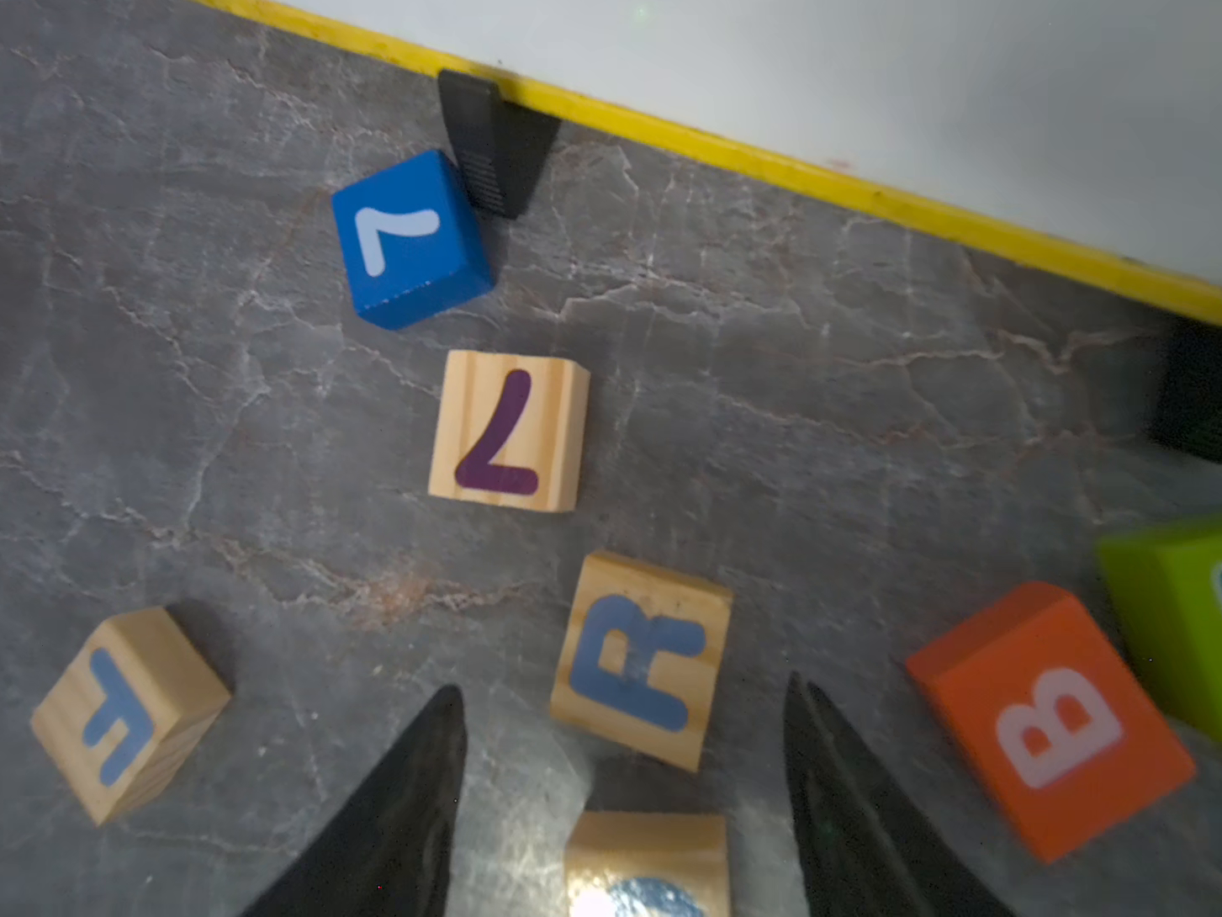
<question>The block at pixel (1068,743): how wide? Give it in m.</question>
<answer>0.029m</answer>
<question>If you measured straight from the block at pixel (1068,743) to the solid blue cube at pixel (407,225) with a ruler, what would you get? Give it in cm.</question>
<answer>15.6cm</answer>
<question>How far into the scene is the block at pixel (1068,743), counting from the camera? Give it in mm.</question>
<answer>93mm</answer>
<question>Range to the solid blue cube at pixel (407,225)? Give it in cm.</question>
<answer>12.9cm</answer>
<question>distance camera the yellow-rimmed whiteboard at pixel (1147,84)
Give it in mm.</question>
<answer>79mm</answer>
